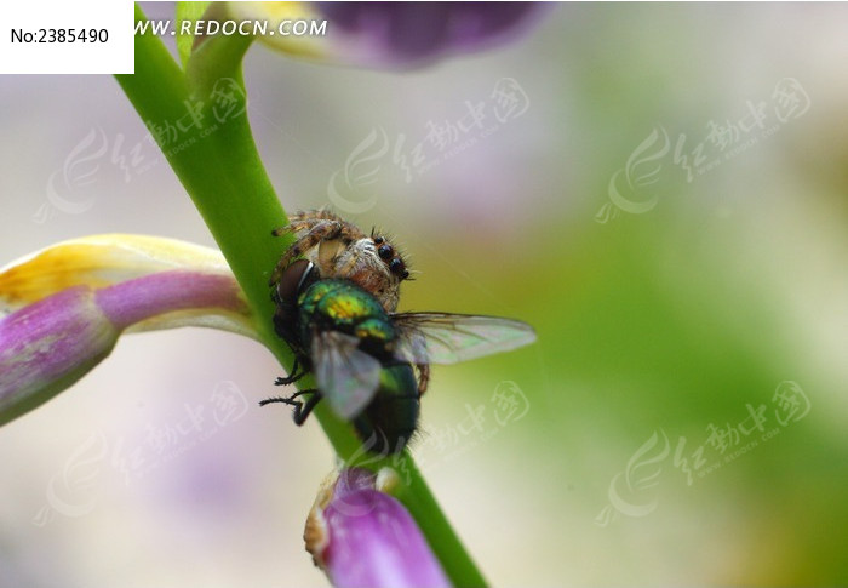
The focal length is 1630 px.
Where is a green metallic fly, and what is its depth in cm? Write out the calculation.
Location: (372, 352)
Opposite edges: (278, 332), (534, 340)
Apparent size = sqrt((534 - 278)^2 + (340 - 332)^2) = 256 px
Real size ≈ 1.2 cm
Distance from the camera = focal length * real size / apparent size = 1630 * 1.2 / 256 = 7.6 cm
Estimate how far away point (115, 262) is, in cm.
8.4
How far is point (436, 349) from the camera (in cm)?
8.4
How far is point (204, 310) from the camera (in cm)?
8.3
